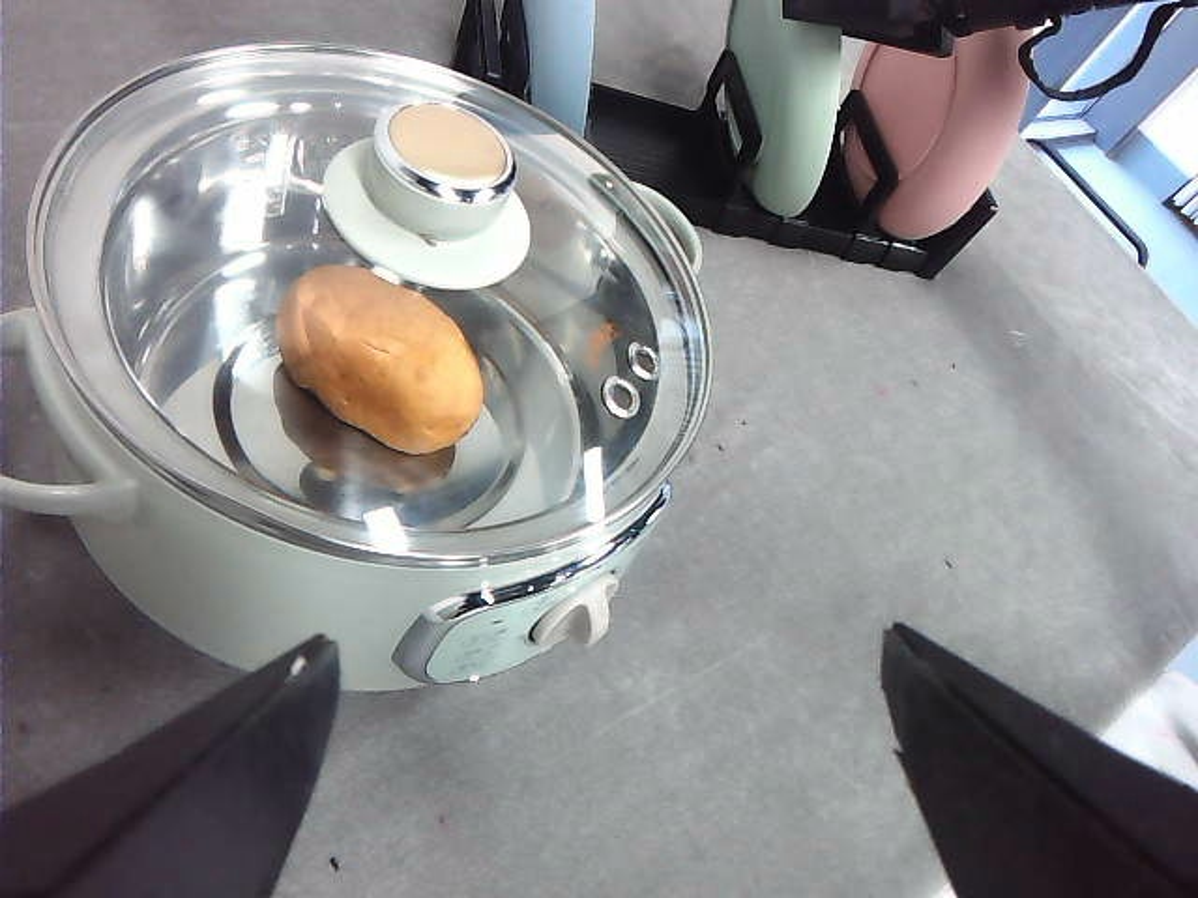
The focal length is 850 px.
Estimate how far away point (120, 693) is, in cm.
33.1
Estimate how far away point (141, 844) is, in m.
0.08
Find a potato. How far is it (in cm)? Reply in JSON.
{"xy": [388, 363], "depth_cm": 34.0}
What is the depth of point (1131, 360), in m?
0.79
